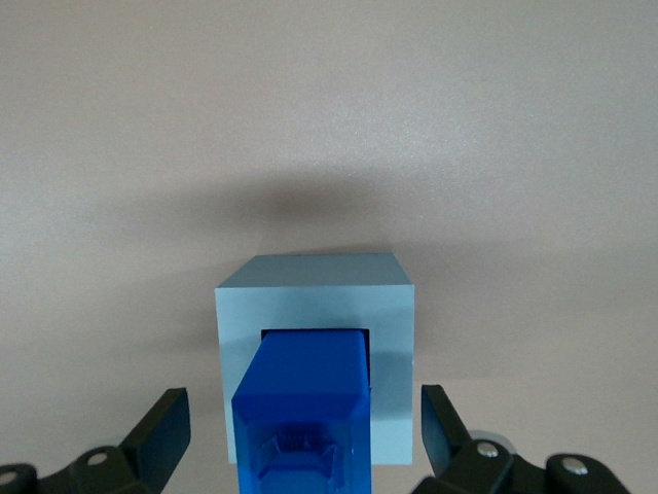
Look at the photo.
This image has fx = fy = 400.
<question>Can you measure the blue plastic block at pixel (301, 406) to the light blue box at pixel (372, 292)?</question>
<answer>6.5 cm</answer>
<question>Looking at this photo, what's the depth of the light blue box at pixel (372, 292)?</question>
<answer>18.1 cm</answer>
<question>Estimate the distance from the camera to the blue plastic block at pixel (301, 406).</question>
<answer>13.2 cm</answer>
